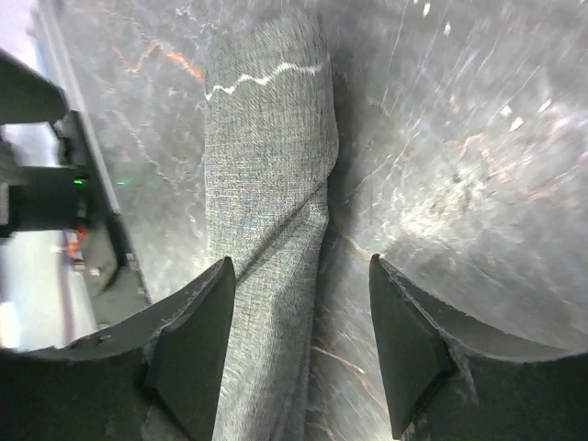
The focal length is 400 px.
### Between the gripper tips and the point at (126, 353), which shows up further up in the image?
the gripper tips

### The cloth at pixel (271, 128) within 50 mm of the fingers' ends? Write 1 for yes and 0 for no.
0

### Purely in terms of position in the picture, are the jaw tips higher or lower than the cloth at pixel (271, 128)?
lower

